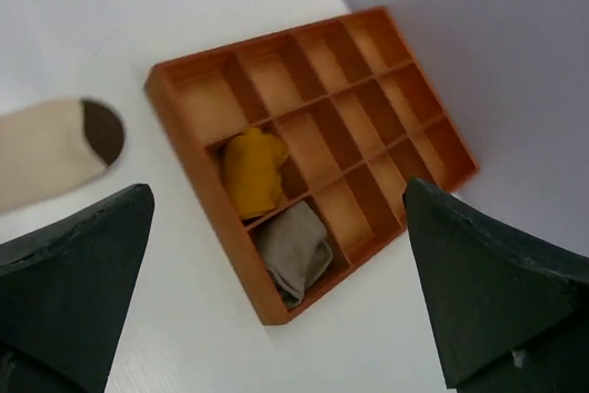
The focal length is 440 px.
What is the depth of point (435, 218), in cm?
11.9
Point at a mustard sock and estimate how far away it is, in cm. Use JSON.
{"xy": [250, 172], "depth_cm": 41.9}
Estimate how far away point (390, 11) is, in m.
0.569
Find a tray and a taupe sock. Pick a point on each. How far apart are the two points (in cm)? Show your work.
Tray: pixel (188, 65), depth ≈ 44.2 cm
Taupe sock: pixel (297, 248), depth ≈ 41.2 cm
Difference across the image ≈ 20.8 cm
Depth difference = 44.2 − 41.2 = 3.0 cm
Straight-line distance = √(difference across the image² + depth difference²) = √(20.8² + 3.0²) = 21.0 cm
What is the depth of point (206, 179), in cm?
40.8
